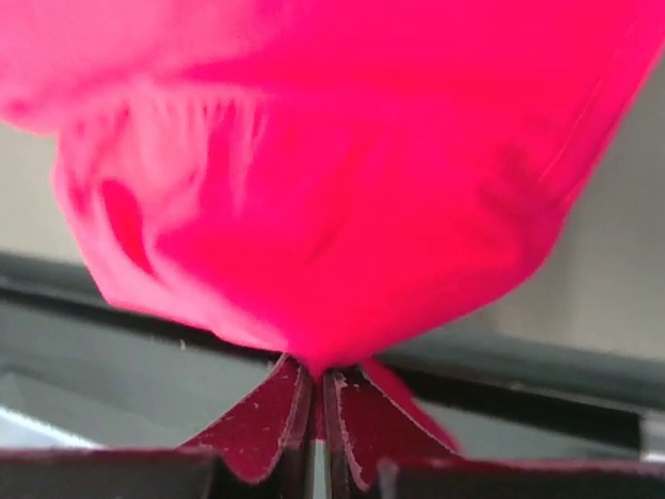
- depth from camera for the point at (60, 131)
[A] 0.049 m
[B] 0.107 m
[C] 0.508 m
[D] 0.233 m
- D
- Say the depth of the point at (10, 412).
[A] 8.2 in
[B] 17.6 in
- B
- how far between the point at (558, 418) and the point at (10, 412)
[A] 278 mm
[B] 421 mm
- B
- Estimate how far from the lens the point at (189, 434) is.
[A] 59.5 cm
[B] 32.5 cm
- B
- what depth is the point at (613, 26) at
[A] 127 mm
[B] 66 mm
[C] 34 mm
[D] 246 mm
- A
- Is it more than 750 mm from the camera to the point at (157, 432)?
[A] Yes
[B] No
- B
